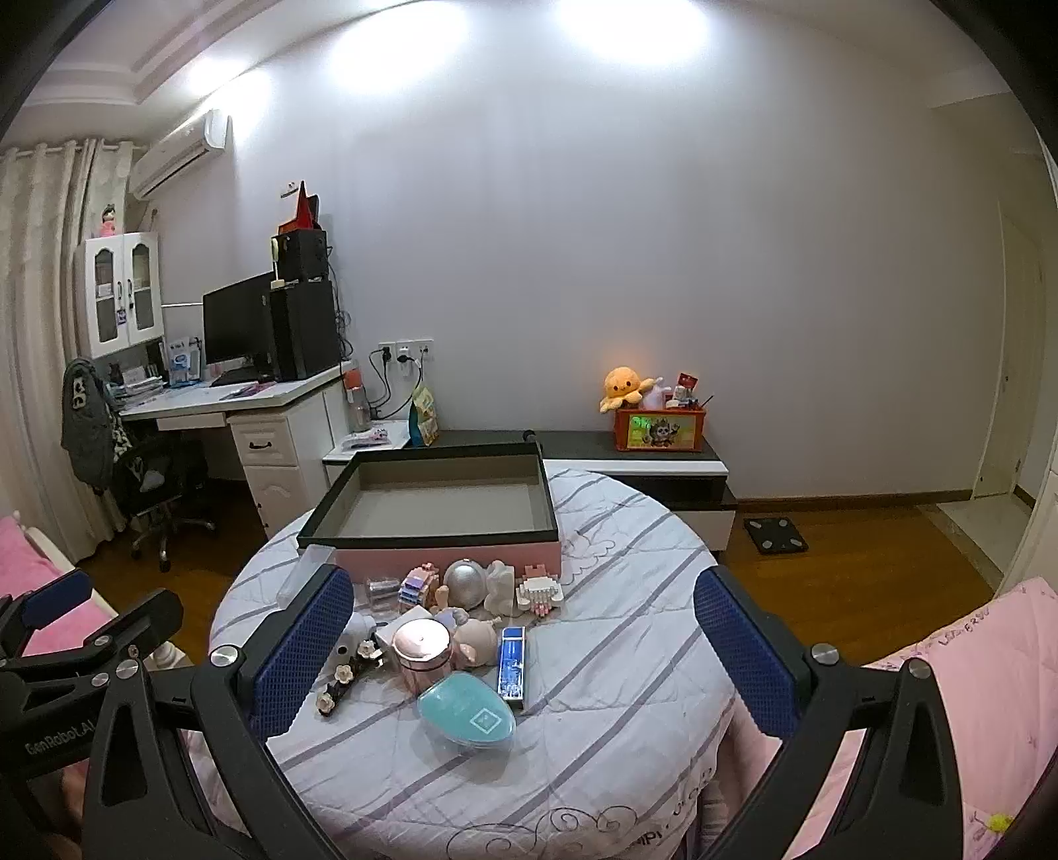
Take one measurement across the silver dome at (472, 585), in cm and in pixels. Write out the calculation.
Real span ≈ 3.9 cm
Edges: (446, 585), (487, 585)
Span in pixels = 487 - 446 = 41 px
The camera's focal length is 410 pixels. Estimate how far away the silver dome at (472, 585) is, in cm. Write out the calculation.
Distance from the camera = focal length × real span / span in pixels = 410 × 3.9 / 41 = 39.0 cm
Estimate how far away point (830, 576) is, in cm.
123.3
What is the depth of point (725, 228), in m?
1.285
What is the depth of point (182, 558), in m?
1.444
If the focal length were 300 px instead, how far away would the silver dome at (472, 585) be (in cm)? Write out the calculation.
Distance from the camera = focal length × real span / span in pixels = 300 × 3.9 / 41 = 28.5 cm
